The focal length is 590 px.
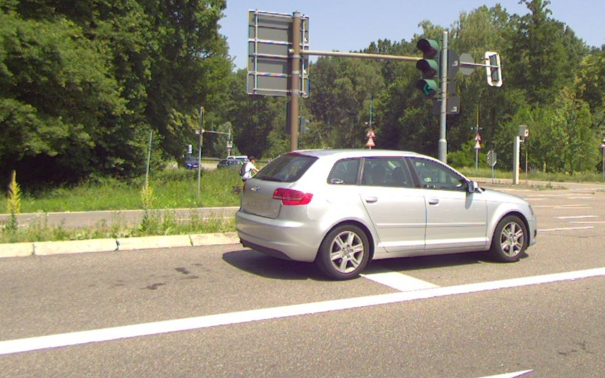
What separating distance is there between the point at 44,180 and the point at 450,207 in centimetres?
2410

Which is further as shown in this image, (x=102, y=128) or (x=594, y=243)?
(x=102, y=128)

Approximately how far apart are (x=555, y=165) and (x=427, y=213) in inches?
2143

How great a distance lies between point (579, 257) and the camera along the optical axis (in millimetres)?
7859

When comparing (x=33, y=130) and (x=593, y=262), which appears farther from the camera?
(x=33, y=130)

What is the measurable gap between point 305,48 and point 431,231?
1525cm

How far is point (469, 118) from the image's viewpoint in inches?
3020

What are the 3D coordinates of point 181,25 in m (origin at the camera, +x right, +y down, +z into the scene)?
(-6.09, -7.93, 29.44)

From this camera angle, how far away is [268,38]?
2116 centimetres

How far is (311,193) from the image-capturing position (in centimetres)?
636

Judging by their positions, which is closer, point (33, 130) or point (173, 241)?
point (173, 241)

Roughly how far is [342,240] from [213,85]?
29510mm

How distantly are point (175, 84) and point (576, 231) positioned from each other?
96.1 feet

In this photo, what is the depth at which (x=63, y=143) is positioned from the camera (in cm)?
2558

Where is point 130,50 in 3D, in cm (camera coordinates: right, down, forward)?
(-783, -608, 2676)

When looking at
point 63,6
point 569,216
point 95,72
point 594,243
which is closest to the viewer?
point 594,243

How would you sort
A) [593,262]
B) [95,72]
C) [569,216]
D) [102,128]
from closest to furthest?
[593,262], [569,216], [95,72], [102,128]

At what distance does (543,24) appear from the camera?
226 feet

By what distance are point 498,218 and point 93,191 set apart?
16.5m

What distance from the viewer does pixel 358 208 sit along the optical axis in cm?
650

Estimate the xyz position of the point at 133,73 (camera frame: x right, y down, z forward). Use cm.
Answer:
(-750, -493, 2626)

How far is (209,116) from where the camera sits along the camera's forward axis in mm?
34972

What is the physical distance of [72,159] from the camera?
2652cm
